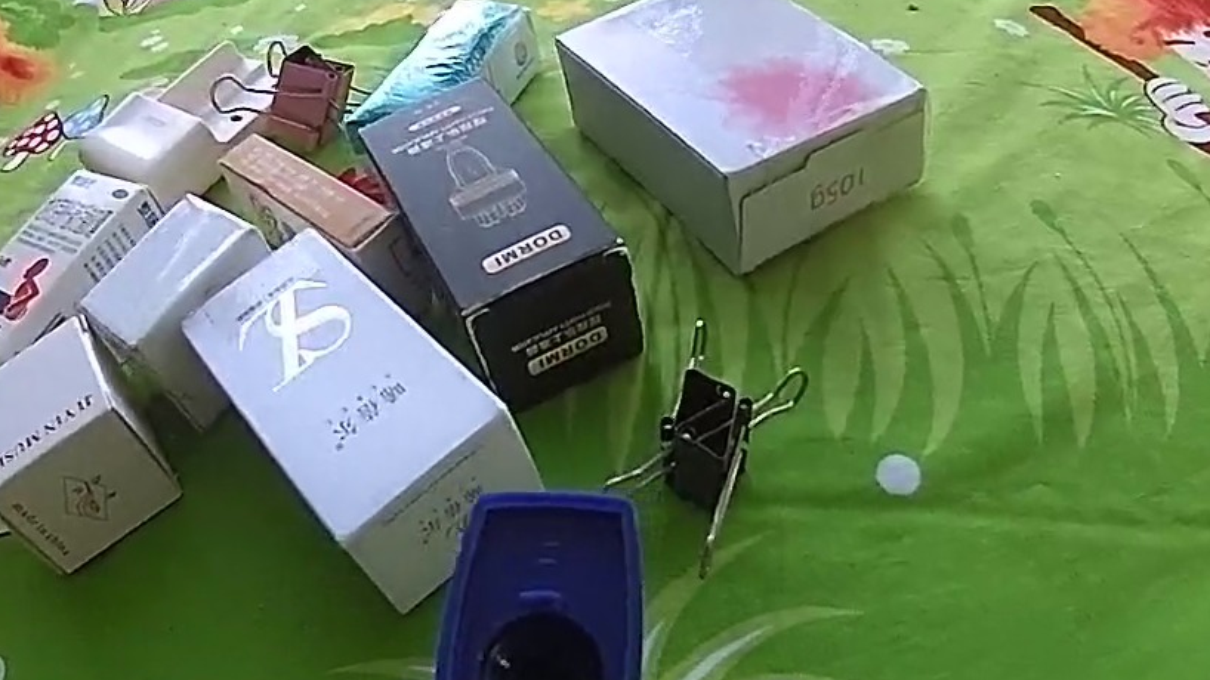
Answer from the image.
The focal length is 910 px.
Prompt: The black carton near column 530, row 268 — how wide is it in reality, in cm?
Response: Somewhere near 3.7cm.

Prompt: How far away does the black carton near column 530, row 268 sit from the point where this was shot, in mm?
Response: Close to 188mm.

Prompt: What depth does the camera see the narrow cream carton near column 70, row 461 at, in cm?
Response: Approximately 19.5cm.

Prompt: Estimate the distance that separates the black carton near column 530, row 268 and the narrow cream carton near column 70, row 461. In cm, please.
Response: 11.6cm

